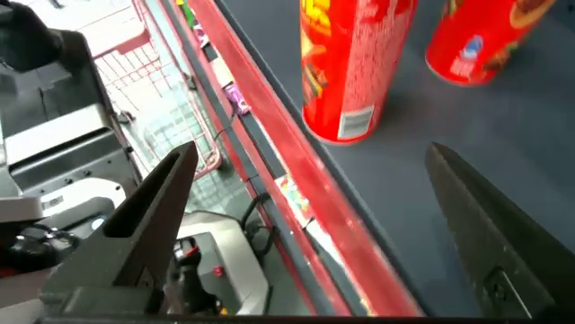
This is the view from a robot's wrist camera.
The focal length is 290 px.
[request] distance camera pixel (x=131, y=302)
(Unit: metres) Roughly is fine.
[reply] 0.06
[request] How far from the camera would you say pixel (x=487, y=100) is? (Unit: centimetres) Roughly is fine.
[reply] 25
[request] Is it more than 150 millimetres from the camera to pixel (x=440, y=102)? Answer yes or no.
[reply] Yes.
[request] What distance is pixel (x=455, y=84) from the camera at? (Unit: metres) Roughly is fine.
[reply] 0.26
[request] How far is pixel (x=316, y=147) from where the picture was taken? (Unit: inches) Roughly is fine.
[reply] 10
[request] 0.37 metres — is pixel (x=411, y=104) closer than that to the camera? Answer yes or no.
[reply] Yes.
